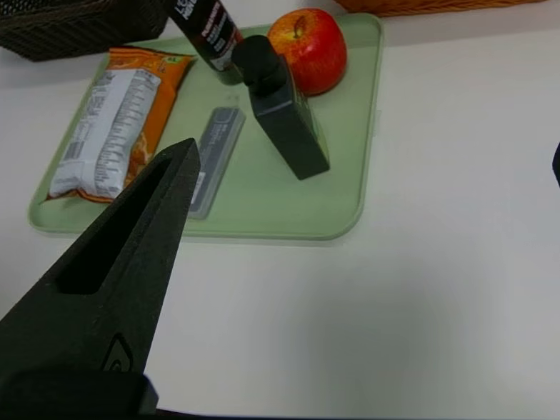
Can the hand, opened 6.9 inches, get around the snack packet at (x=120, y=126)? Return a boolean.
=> true
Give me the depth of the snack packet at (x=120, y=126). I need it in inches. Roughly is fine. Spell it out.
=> nineteen inches
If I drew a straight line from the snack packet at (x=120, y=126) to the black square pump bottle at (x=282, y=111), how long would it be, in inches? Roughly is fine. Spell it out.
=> nine inches
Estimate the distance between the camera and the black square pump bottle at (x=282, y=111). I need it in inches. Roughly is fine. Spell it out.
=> fourteen inches
